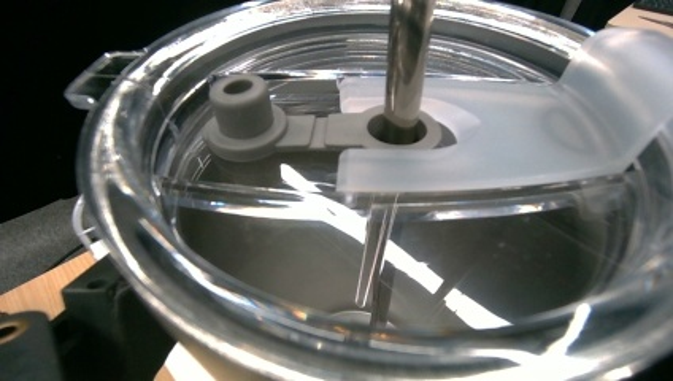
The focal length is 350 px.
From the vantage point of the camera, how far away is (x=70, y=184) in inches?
49.68

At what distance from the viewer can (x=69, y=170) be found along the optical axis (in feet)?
4.032

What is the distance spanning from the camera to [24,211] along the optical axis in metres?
1.220

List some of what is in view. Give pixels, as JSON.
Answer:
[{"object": "metal straw", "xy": [408, 54]}, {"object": "grey plug", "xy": [240, 107]}, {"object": "clear lid", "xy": [381, 238]}]

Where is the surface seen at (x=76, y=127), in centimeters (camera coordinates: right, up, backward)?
(-87.8, 21.1, -116.1)

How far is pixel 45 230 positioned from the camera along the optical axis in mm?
1196

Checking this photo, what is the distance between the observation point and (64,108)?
1108mm

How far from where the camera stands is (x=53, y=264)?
116.1 centimetres

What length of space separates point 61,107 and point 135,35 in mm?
330

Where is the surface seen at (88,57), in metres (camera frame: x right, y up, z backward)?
(-0.774, 0.413, -1.069)

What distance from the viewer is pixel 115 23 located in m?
1.062

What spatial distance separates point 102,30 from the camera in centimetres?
105.5
